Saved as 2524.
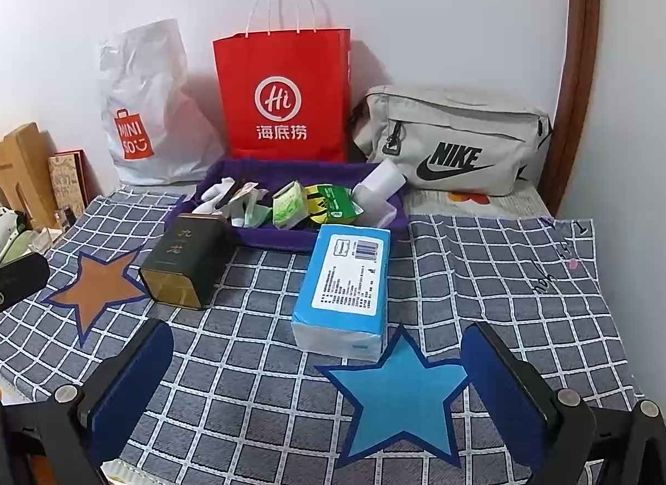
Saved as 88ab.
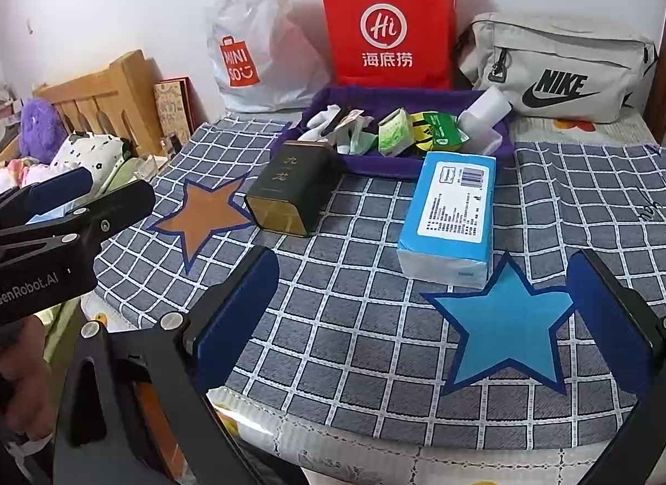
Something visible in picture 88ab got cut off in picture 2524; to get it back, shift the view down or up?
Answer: Down.
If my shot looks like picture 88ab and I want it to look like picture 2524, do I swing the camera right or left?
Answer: Right.
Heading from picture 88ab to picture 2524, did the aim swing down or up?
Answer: Up.
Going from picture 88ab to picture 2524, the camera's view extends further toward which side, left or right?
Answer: Right.
